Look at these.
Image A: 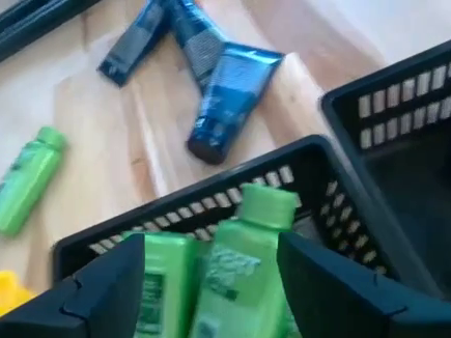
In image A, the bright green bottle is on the left.
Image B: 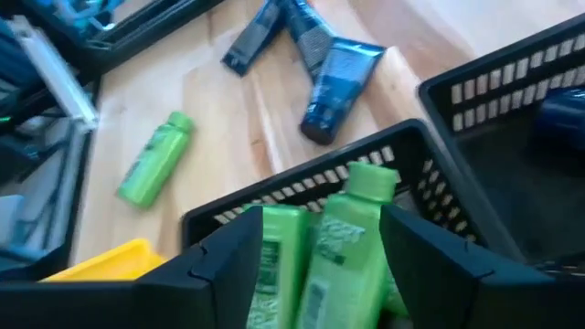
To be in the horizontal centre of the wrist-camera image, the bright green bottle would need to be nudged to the right.
